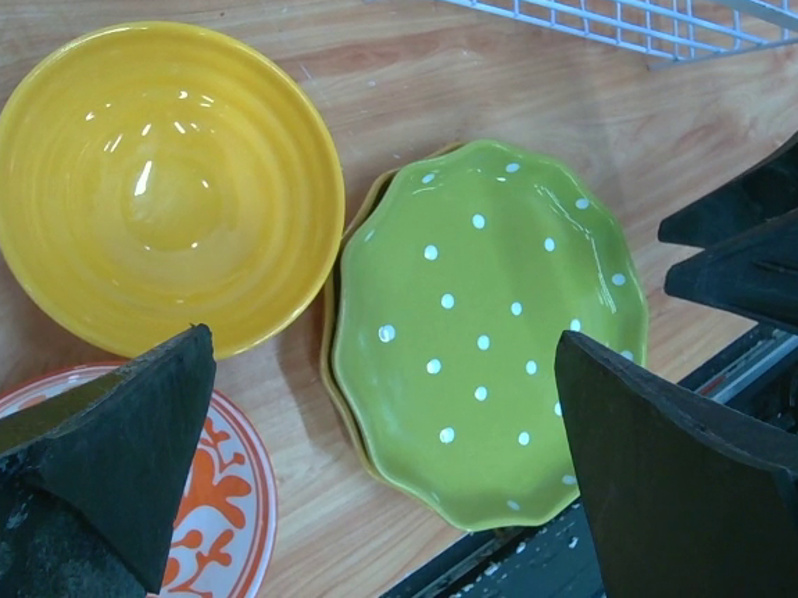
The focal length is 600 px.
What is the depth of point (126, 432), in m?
0.098
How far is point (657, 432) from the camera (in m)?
0.095
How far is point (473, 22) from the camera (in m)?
0.356
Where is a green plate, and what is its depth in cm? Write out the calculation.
Position in the image: (487, 261)
Endpoints: (402, 488), (563, 167)
Apparent span = sqrt((563 - 402)^2 + (488 - 167)^2) = 359 px
Physical span ≈ 18.9 cm
Distance = focal length * physical span / apparent span = 600 * 18.9 / 359 = 31.6 cm
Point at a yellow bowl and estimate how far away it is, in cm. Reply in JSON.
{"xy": [164, 171], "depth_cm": 24.3}
